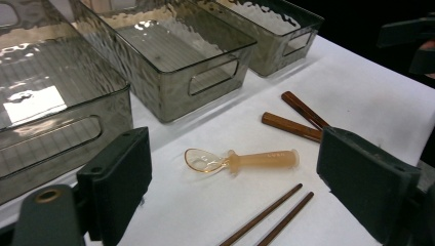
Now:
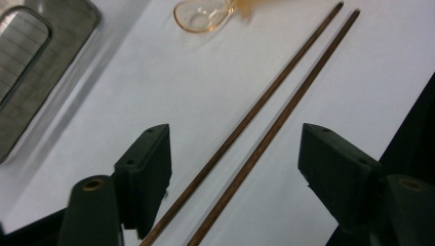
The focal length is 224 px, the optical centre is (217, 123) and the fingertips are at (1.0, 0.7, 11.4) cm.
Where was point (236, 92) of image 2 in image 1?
[211, 226]
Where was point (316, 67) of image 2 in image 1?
[279, 225]
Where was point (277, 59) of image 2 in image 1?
[250, 209]
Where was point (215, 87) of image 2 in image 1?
[196, 216]
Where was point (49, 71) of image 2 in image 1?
[74, 159]
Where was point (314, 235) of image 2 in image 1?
out of view
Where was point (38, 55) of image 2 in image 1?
[76, 147]
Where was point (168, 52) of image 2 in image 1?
[169, 177]
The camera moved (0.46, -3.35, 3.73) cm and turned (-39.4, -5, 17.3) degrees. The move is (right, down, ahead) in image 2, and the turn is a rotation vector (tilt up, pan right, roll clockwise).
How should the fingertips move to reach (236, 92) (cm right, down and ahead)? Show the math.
Same point in image 1: (211, 226)
Lens distortion: small
Without the rotation = (211, 226) rotated by (39.4, 5, -17.3) degrees = (237, 61)
Shift in y = 61 - 92 = -31 px
Pixels from centre = 61 - 123 = -62 px
Depth = (focal length * move down - pixels from centre * move ahead) / shift = (224 * (-3.35) - (-62) * 3.73) / (-31) = (-750.4 - (-231.26)) / (-31) = -519.14 / (-31) = 16.7 cm
Right of the camera = (x - centre x) * depth / focal length = (236 - 217) * 16.7 / 224 = 1.4 cm
Down from the camera = (y - centre y) * depth / focal length = (92 - 123) * 16.7 / 224 = -2.3 cm
Offset = (right, down, depth) - fingertips = (1.4, -2.3, 16.7) - (1.0, 0.7, 11.4) = (0.4, -3.0, 5.3) cm
Between the fingers? no
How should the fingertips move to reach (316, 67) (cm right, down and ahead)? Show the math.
Same point in image 1: (279, 225)
Lens distortion: small, but the point shifts too little to triangulate reliably
Depth ≈ 17.4 cm
Right of the camera = (x - centre x) * depth / focal length = (316 - 217) * 17.4 / 224 = 7.7 cm
Down from the camera = (y - centre y) * depth / focal length = (67 - 123) * 17.4 / 224 = -4.3 cm
Offset = (right, down, depth) - fingertips = (7.7, -4.3, 17.4) - (1.0, 0.7, 11.4) = (6.7, -5.0, 6.0) cm
Between the fingers? no
